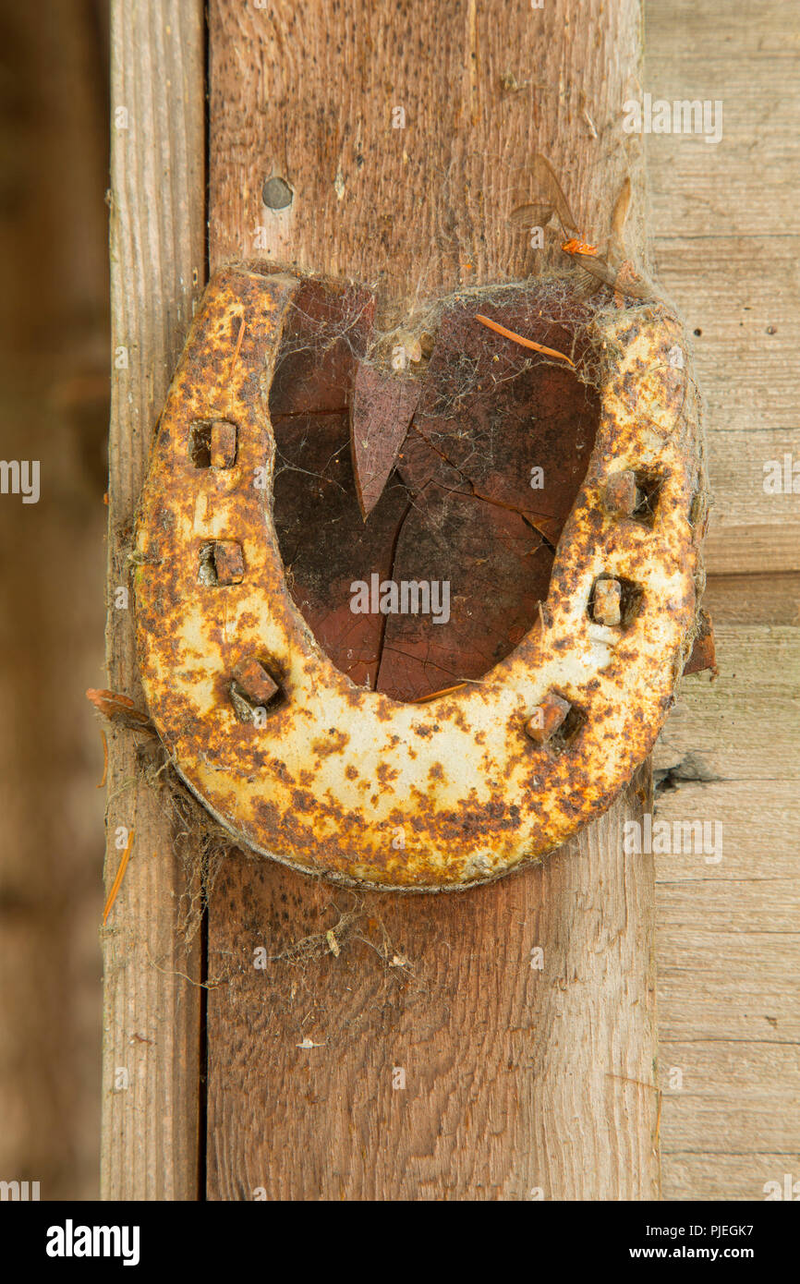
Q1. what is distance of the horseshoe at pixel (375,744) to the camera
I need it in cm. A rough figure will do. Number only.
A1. 29

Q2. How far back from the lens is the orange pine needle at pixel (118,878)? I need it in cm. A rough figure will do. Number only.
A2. 31

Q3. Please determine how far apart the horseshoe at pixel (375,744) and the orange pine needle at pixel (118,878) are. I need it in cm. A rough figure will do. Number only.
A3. 8

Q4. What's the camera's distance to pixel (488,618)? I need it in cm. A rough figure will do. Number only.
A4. 30

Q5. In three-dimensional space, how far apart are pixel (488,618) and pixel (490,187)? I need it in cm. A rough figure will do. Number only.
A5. 10

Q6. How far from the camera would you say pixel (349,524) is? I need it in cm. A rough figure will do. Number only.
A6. 30

